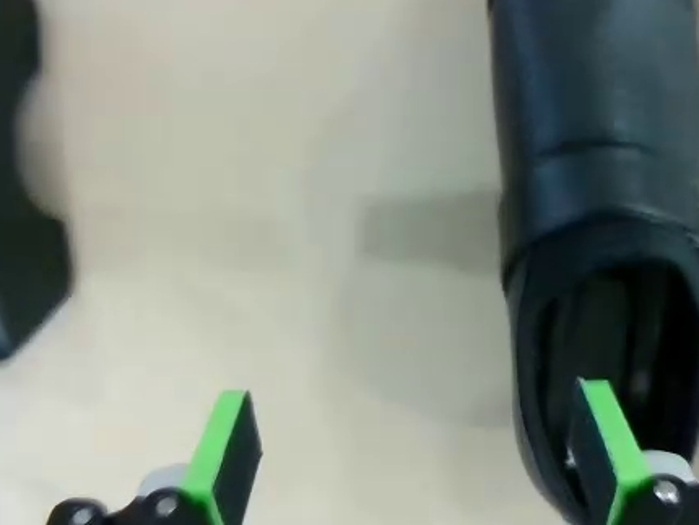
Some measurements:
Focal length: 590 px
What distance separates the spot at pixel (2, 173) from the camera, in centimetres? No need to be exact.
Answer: 25
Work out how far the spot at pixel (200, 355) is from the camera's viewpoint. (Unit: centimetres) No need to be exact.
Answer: 31
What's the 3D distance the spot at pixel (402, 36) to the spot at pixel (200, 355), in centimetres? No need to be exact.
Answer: 19
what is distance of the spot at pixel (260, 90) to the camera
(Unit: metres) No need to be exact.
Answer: 0.26
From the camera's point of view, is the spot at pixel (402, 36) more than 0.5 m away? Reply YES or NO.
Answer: NO
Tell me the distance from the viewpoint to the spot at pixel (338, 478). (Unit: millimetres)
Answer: 310
